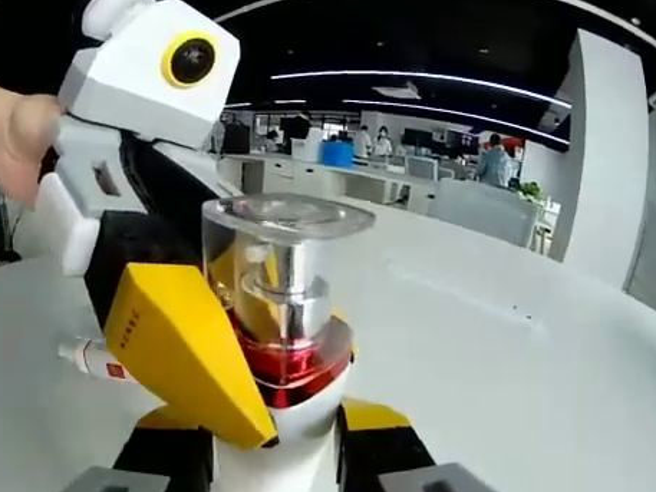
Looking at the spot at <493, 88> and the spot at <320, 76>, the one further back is the spot at <320, 76>.
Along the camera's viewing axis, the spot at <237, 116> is 515 centimeters out.
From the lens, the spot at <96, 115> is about 9 centimeters away.
